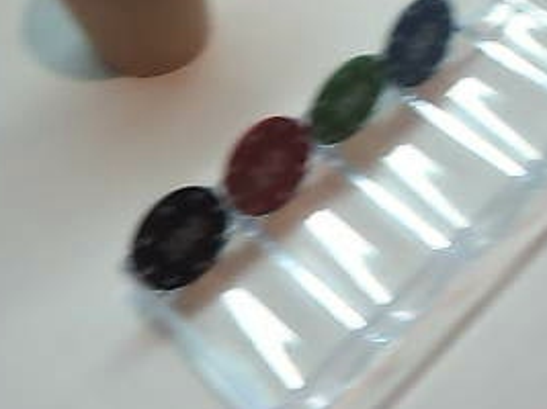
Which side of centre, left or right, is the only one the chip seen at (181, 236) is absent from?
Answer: Right
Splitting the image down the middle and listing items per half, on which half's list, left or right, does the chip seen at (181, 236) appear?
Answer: Left
